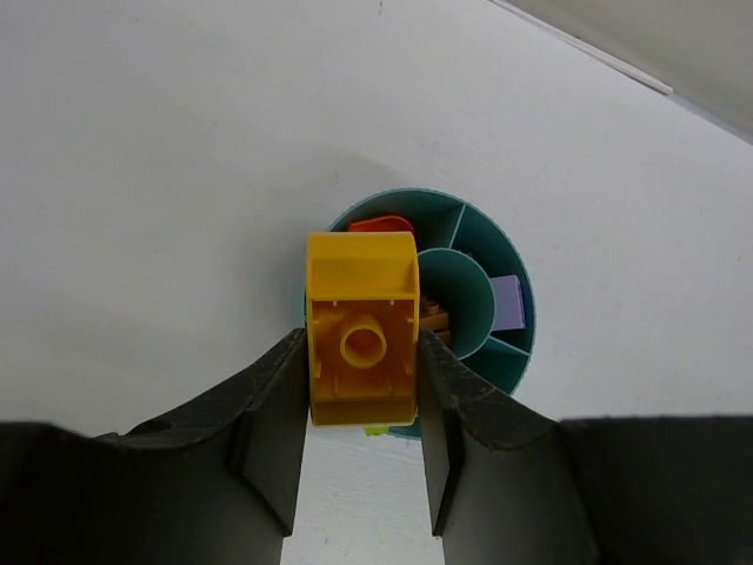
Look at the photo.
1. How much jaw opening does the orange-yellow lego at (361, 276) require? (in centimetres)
3.2 cm
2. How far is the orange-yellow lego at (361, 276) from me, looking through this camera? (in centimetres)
13.1 cm
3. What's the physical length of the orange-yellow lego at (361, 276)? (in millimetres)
59 mm
